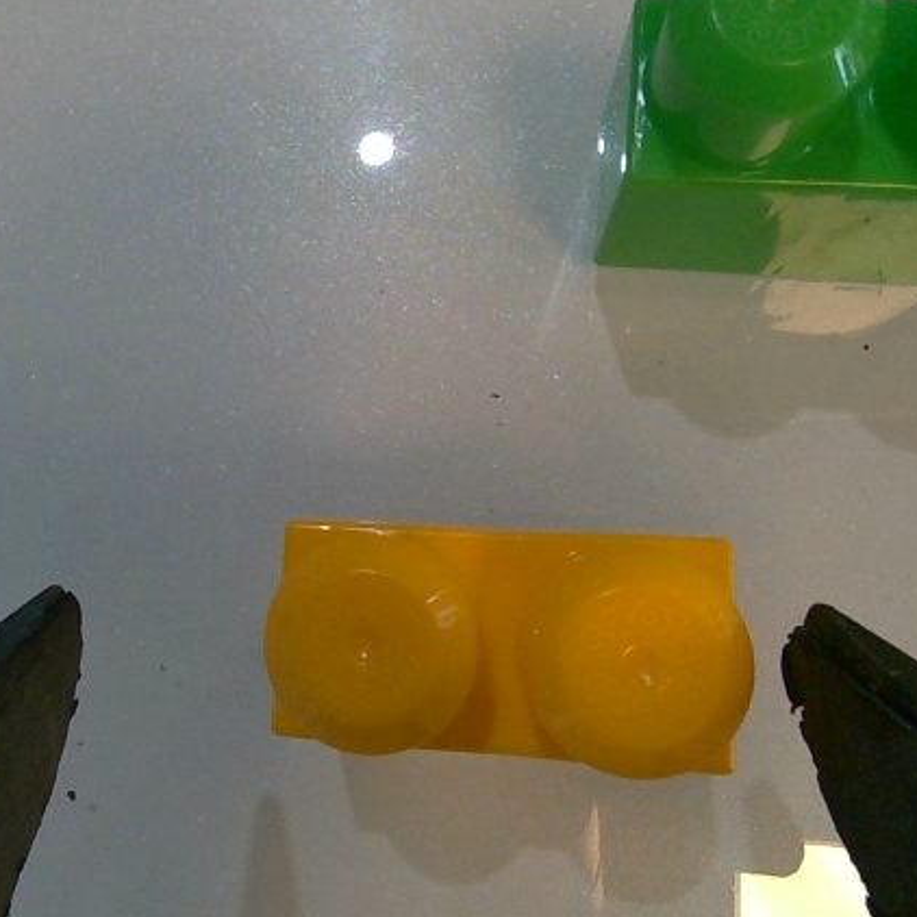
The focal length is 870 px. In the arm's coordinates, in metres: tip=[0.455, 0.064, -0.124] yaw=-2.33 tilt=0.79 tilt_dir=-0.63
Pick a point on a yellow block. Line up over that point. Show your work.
Yellow block: at (507, 648)
Going straight down, the gripper lands at: (427, 623)
Error right in the picture: about 0.010 m
Error up in the picture: about -0.002 m
Picture right, in the arm's axes = (cos(yaw), sin(yaw)) = (cos(-2.33), sin(-2.33)) = (-0.688, -0.725)
Picture up, in the arm's axes = (-sin(yaw), cos(yaw)) = (0.725, -0.688)
Move = error right * picture right + error up * picture up = 0.010 * (-0.688, -0.725) + (-0.002) * (0.725, -0.688) = (-0.008, -0.006) m
New position = tip + move = (0.455, 0.064) + (-0.008, -0.006) = (0.447, 0.058) m
Length of the move = sqrt((-0.008)^2 + (-0.006)^2) = 0.010 m
Lined up to begin with (within 0.02 m)? 0.010 < 0.02, so yes
